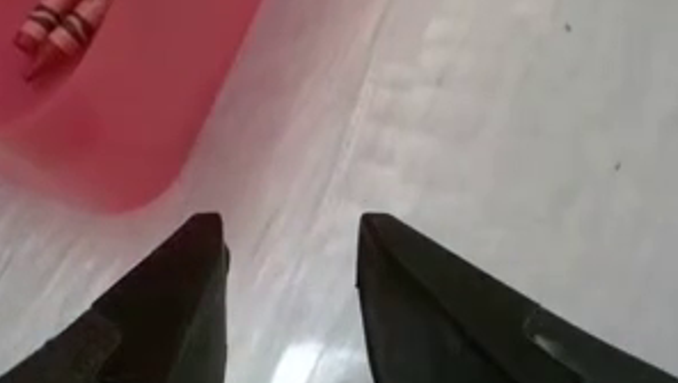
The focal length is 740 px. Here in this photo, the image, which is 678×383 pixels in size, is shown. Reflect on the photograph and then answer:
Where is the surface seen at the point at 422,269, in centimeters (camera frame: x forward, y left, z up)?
(8.9, -0.9, -0.9)

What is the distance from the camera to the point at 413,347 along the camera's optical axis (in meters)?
0.086

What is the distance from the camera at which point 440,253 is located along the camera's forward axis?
3.75 inches

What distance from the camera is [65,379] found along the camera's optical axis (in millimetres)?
61

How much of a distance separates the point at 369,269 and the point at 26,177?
107mm

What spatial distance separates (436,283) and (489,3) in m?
0.137

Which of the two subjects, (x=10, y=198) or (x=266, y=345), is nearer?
(x=266, y=345)

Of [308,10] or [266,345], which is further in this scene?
[308,10]

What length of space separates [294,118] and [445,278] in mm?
117

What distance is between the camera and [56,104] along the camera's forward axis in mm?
131

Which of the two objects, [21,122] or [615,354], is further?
[21,122]

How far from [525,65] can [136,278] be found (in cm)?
14.0

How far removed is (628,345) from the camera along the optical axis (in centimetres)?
16.7

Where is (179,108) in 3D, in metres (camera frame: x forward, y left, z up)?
(0.179, 0.039, 0.020)

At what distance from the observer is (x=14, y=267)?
0.624 feet

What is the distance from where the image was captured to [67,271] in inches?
7.40

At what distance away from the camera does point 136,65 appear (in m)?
0.150
